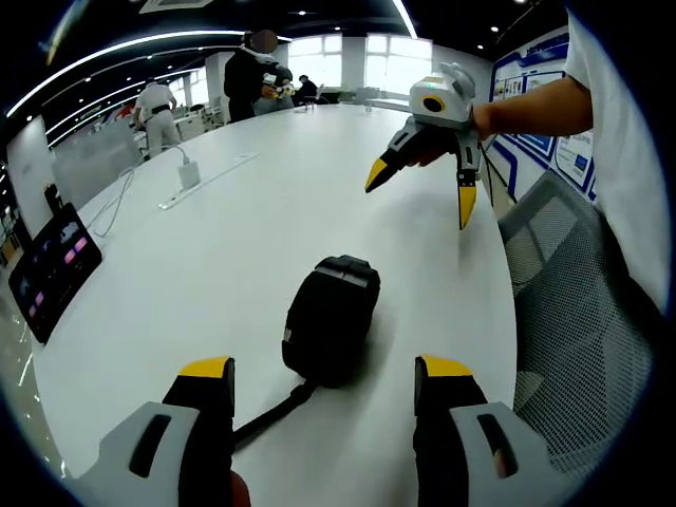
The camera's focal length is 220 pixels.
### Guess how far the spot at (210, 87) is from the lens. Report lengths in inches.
I'd estimate 146.7 inches.

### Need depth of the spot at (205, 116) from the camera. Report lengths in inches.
It's roughly 133.4 inches from the lens.

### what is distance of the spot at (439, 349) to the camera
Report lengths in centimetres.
Roughly 17.6 centimetres.

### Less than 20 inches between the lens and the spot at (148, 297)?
yes

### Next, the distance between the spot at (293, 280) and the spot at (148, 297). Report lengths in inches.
Close to 7.4 inches.

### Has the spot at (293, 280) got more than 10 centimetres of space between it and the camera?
yes

